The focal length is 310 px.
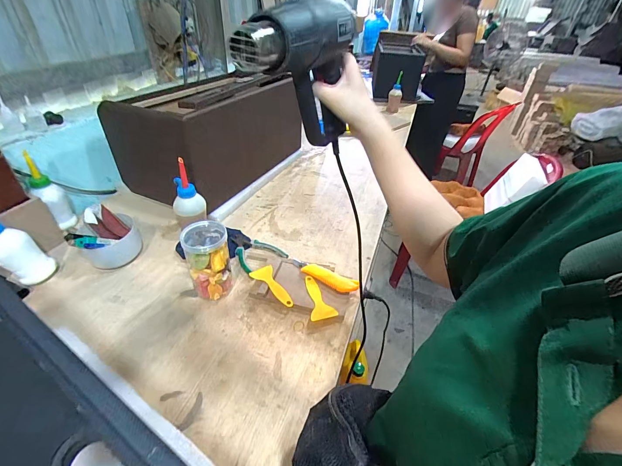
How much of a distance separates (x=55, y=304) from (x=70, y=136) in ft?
1.556

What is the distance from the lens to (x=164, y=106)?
102.7 cm

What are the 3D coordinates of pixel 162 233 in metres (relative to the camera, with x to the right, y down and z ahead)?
(-0.402, 0.001, 0.830)

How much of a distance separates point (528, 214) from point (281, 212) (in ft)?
2.467

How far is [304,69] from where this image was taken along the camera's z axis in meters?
0.345

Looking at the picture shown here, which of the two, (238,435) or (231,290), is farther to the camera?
(231,290)

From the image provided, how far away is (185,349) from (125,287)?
22.9cm

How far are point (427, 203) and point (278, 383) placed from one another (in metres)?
0.382

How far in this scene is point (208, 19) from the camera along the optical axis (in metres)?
1.237

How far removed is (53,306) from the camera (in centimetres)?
61.9

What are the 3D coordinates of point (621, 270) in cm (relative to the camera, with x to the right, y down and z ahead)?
(14.4, 1.7, 14.2)

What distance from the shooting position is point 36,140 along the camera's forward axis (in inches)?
29.48

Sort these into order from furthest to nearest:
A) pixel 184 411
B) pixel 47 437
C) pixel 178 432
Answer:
pixel 184 411 > pixel 178 432 > pixel 47 437

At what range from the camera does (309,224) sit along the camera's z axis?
0.906 m

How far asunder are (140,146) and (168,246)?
12.14 inches

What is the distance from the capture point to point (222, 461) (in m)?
0.430

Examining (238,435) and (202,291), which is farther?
(202,291)

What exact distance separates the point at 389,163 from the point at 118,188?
0.902 meters

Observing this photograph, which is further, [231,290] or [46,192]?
[46,192]

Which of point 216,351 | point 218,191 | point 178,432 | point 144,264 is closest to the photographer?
point 178,432

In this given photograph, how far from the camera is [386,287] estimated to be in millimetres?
1862

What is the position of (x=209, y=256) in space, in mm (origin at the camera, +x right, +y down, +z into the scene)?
(-195, 46, 585)

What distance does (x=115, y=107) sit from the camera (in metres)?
0.788
